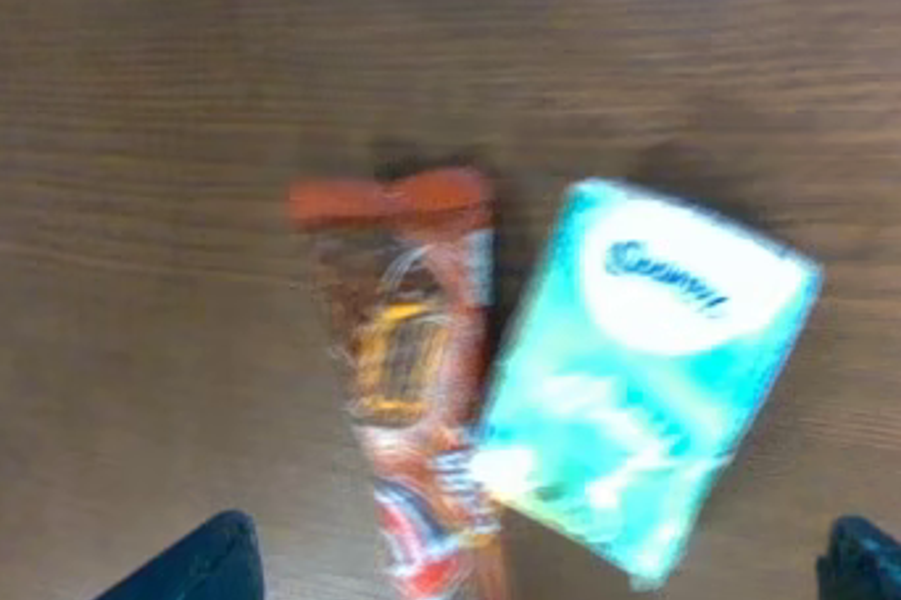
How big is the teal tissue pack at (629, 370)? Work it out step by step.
Real size ≈ 7.6 cm
Opposite edges: (552, 524), (708, 214)
Apparent size = √((708 − 552)² + (524 − 214)²) = 347 px
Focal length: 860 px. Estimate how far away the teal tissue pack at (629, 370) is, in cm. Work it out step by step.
Depth = focal length × real size / apparent size = 860 × 7.6 / 347 = 18.8 cm
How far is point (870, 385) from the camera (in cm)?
19.1
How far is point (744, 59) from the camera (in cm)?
20.0
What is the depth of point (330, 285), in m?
0.215
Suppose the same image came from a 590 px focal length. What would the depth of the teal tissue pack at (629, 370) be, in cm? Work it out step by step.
Depth = focal length × real size / apparent size = 590 × 7.6 / 347 = 12.9 cm
